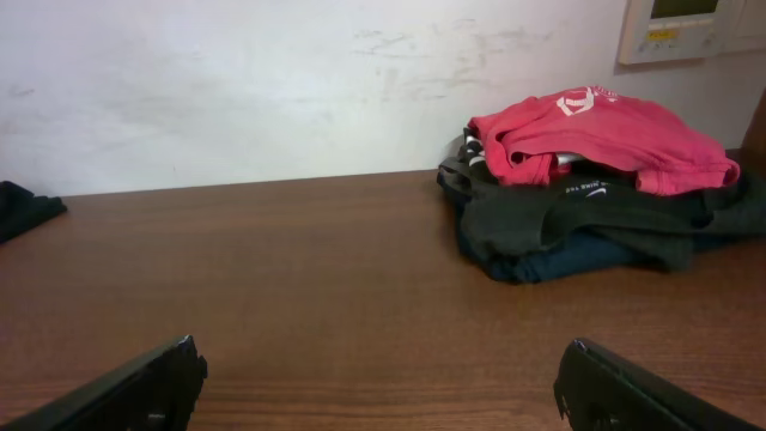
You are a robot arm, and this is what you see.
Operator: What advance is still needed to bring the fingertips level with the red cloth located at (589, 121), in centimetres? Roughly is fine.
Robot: 32 centimetres
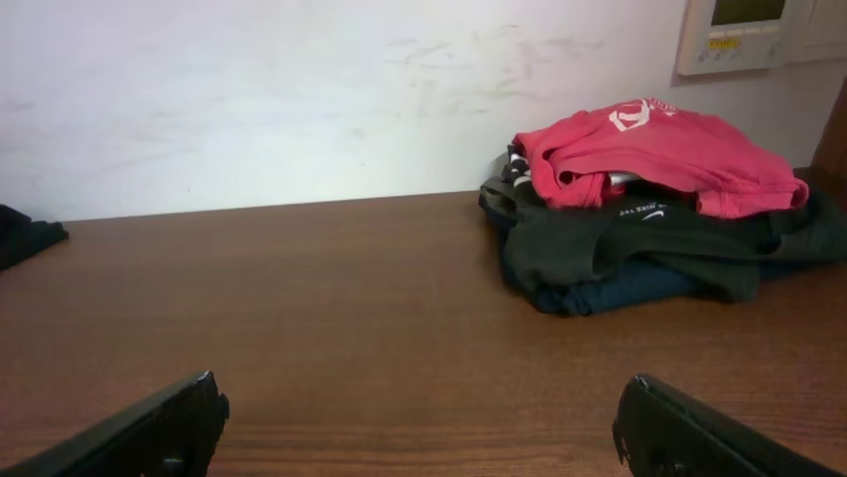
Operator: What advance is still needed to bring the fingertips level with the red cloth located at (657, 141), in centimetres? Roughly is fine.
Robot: 31 centimetres
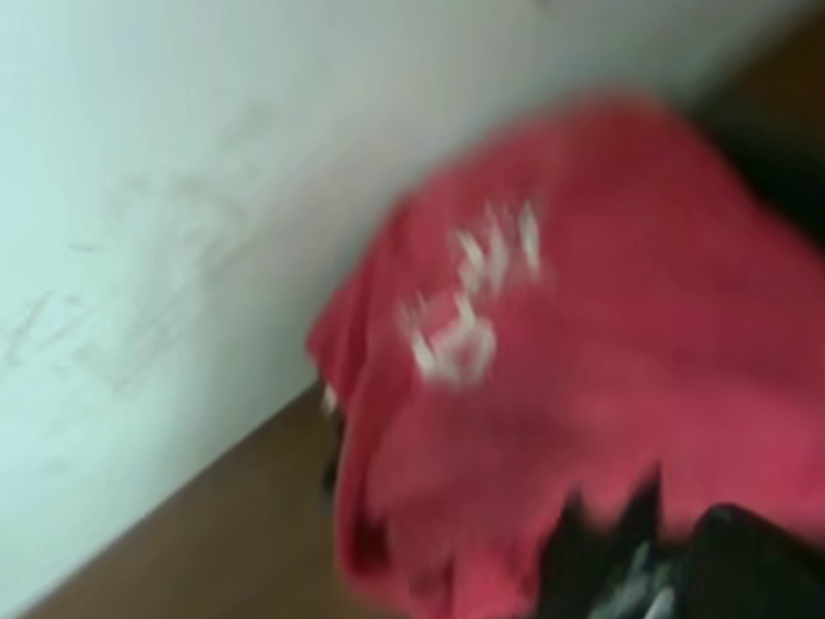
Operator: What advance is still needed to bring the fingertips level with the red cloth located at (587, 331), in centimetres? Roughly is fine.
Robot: 18 centimetres
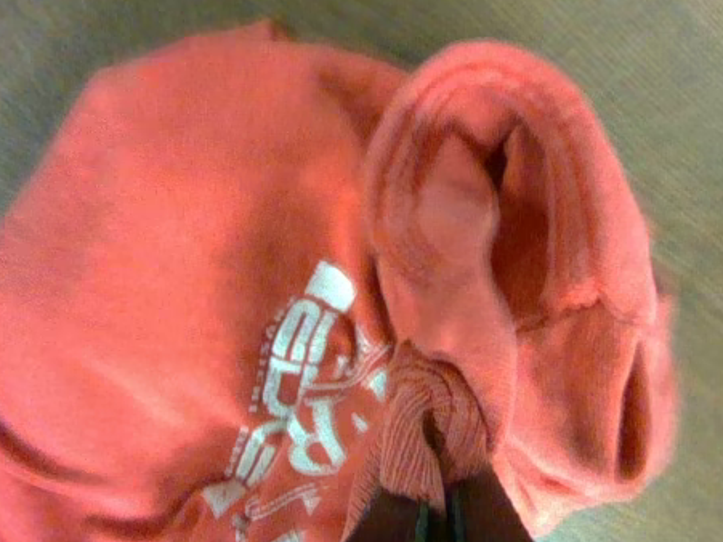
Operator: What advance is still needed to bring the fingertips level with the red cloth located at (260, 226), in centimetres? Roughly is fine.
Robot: 6 centimetres
